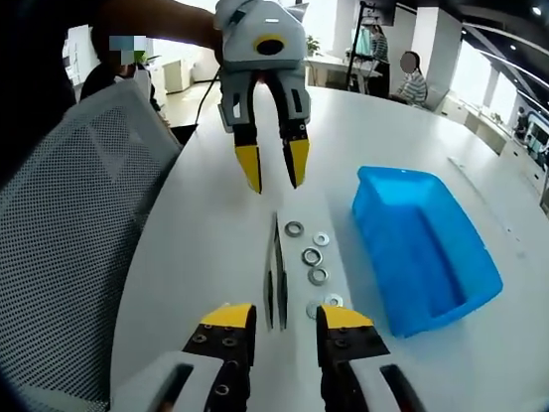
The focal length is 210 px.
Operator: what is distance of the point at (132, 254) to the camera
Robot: Depth: 20.2 centimetres.
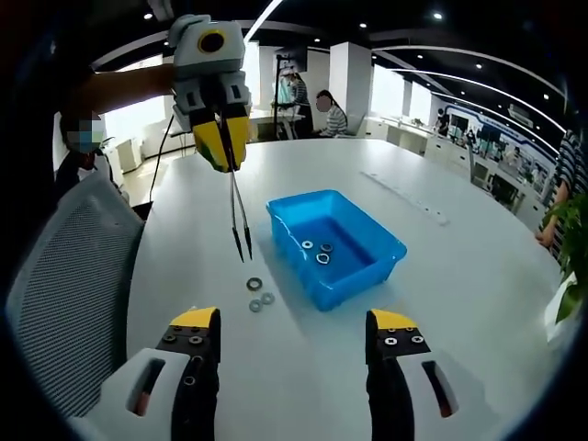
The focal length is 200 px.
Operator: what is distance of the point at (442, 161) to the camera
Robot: Depth: 185.3 centimetres.
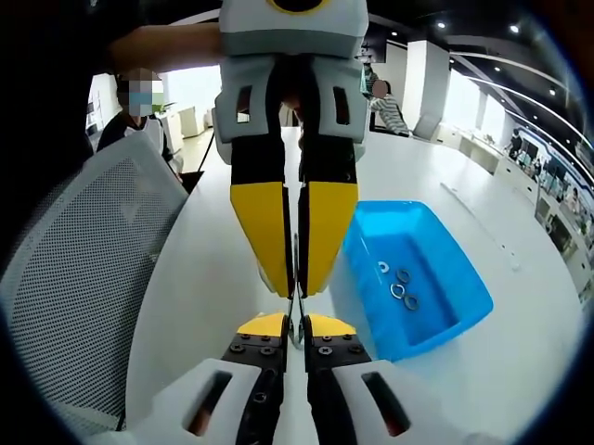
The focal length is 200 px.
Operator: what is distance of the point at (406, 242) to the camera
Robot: Depth: 23.5 centimetres.
